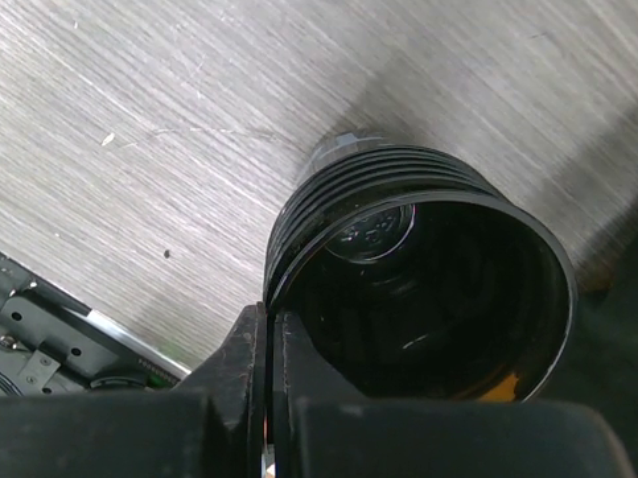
Seen from the camera, the spot at 120,248 lies at a depth of 28 cm.
Seen from the camera, the spot at 3,31 lies at a depth of 24 cm.
Seen from the camera, the spot at 20,443 lies at a depth of 3 cm.
Seen from the camera, the spot at 29,250 lies at a depth of 28 cm.
Seen from the camera, the spot at 612,13 lies at a depth of 25 cm.
Seen from the camera, the spot at 485,354 lies at a depth of 18 cm.
The distance between the camera and the spot at 226,13 comes out to 24 cm.
Measured point to point, the spot at 120,248 and the spot at 485,354 are 20 cm apart.
